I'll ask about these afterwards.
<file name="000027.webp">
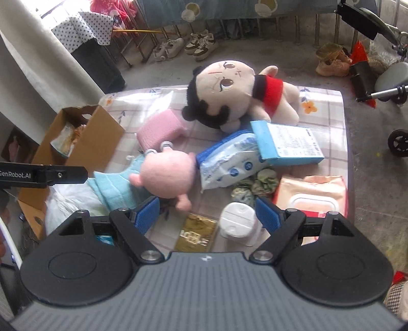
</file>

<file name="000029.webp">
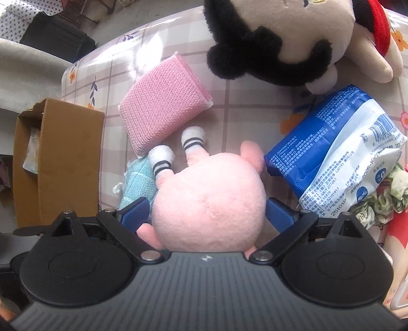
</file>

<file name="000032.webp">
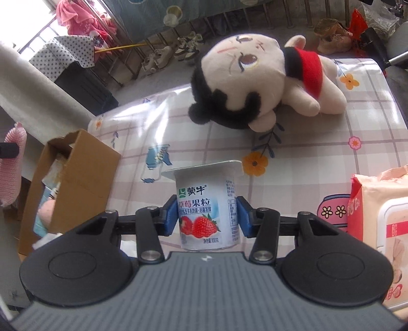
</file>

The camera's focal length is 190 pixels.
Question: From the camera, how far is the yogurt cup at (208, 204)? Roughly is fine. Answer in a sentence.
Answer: As far as I can tell, the yogurt cup at (208, 204) is 125 millimetres from the camera.

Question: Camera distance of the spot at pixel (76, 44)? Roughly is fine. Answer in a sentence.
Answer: From the viewpoint of this photo, the spot at pixel (76, 44) is 898 millimetres away.

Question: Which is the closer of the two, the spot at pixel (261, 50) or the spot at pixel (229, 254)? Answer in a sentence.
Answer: When the spot at pixel (261, 50) and the spot at pixel (229, 254) are compared by distance to the camera, the closer is the spot at pixel (229, 254).

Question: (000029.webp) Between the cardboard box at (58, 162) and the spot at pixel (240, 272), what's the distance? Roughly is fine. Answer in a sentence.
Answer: The estimated distance from the spot at pixel (240, 272) to the cardboard box at (58, 162) is 272 millimetres.

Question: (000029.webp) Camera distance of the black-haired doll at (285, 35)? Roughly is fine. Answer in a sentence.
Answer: In camera coordinates, the black-haired doll at (285, 35) has a depth of 97 millimetres.

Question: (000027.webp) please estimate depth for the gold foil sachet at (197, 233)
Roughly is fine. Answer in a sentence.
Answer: The depth of the gold foil sachet at (197, 233) is 289 millimetres.

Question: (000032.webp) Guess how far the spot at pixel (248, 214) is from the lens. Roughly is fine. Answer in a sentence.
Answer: Along the camera's viewing axis, the spot at pixel (248, 214) is 110 millimetres out.

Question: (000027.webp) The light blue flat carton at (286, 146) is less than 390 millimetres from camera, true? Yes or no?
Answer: Yes

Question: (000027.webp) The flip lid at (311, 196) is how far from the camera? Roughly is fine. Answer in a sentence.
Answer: The flip lid at (311, 196) has a depth from the camera of 238 millimetres.

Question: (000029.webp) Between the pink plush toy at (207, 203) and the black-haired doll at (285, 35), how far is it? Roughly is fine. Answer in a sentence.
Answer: Between the black-haired doll at (285, 35) and the pink plush toy at (207, 203), the distance is 121 millimetres.

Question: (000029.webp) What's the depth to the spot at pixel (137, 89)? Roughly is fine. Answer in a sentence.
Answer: The photo places the spot at pixel (137, 89) at a depth of 198 millimetres.

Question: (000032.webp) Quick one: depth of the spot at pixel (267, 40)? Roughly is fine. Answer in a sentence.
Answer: The spot at pixel (267, 40) is at a depth of 211 millimetres.

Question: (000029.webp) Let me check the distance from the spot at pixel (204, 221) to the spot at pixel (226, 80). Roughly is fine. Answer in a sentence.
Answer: The straight-line distance between the spot at pixel (204, 221) and the spot at pixel (226, 80) is 150 millimetres.

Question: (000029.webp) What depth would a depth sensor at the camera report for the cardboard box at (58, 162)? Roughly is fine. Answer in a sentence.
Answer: The distance from the camera to the cardboard box at (58, 162) is 212 millimetres.

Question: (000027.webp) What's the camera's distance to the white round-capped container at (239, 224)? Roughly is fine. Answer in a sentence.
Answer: As far as I can tell, the white round-capped container at (239, 224) is 246 millimetres from the camera.

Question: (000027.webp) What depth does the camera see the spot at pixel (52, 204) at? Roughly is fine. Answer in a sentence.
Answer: The spot at pixel (52, 204) lies at roughly 257 millimetres from the camera.

